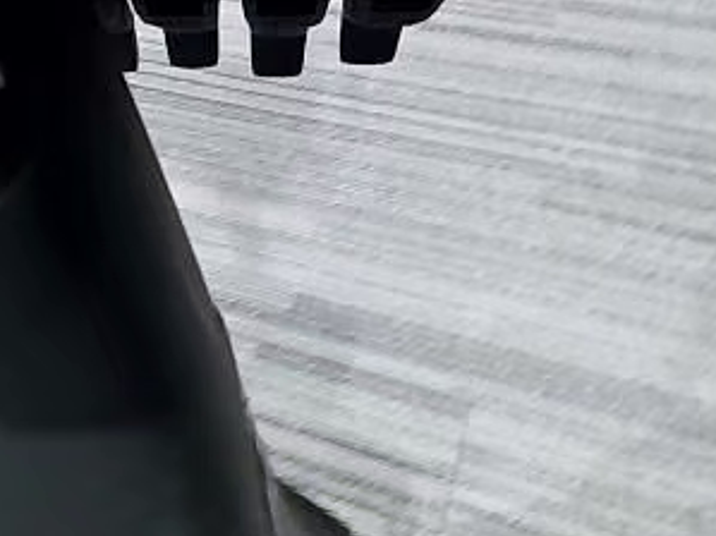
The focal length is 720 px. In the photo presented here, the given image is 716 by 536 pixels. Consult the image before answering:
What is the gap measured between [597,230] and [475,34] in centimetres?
20.6

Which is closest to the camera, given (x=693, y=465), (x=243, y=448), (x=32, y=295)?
(x=32, y=295)

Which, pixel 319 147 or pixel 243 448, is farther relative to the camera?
pixel 319 147

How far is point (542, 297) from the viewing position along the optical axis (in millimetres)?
636

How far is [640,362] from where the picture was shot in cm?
62.5

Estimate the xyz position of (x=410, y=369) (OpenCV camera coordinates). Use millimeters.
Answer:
(41, 85, 635)

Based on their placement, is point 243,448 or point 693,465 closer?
point 243,448

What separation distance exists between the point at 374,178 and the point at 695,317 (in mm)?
276

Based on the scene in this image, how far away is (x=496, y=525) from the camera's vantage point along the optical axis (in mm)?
614

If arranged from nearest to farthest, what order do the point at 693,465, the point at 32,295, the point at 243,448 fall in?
1. the point at 32,295
2. the point at 243,448
3. the point at 693,465

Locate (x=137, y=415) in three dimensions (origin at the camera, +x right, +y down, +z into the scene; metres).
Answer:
(-0.020, 0.014, 0.066)

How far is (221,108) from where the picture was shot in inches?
27.05

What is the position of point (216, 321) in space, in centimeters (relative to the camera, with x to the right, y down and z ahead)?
(-1.5, 0.6, 7.5)

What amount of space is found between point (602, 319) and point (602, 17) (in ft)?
0.867

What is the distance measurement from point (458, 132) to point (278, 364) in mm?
262

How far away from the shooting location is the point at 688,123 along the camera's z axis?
646mm

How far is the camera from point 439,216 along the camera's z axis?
65.3 centimetres

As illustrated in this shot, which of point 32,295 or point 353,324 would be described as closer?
point 32,295

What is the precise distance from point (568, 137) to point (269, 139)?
26.4cm

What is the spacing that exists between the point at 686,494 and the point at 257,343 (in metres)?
0.350

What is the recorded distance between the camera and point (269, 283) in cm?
65.7

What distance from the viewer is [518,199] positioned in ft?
2.130

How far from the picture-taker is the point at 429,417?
62.9 centimetres
